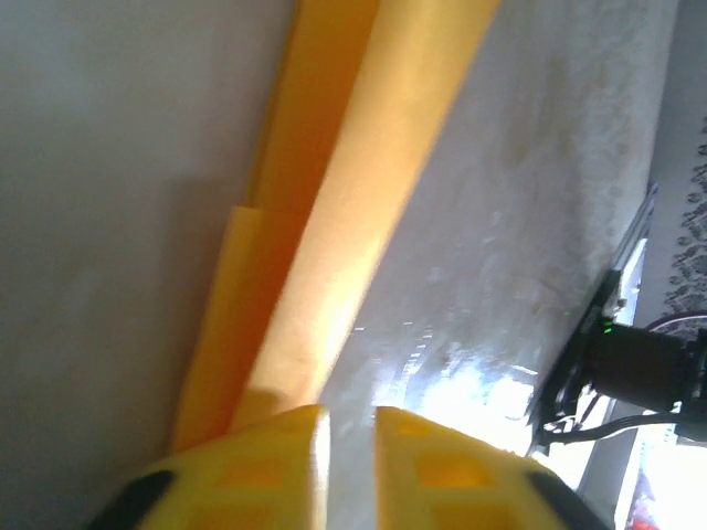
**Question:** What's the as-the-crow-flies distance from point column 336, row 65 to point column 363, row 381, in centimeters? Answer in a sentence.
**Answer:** distance from point column 336, row 65 to point column 363, row 381 is roughly 8.1 centimeters

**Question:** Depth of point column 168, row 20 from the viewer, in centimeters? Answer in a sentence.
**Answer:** Point column 168, row 20 appears at a camera distance of 6.3 centimeters.

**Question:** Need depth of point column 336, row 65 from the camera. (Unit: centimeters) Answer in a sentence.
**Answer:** Point column 336, row 65 lies at roughly 8.5 centimeters from the camera.

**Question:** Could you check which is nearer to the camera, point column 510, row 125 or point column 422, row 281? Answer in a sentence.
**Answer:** Comparing point column 510, row 125 with point column 422, row 281, the nearer to the camera is point column 422, row 281.

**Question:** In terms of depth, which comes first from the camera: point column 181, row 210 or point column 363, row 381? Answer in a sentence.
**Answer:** Between point column 363, row 381 and point column 181, row 210, the nearer to the camera turns out to be point column 181, row 210.

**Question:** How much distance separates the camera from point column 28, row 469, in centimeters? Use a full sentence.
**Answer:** The camera's distance to point column 28, row 469 comes out to 6.0 centimeters.

